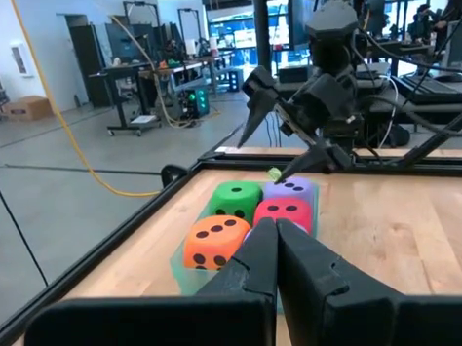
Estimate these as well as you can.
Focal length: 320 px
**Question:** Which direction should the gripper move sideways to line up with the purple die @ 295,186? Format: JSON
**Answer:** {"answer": "right"}

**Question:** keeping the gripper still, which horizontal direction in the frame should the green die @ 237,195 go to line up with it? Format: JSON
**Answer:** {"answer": "right"}

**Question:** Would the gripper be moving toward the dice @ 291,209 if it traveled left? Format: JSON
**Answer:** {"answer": false}

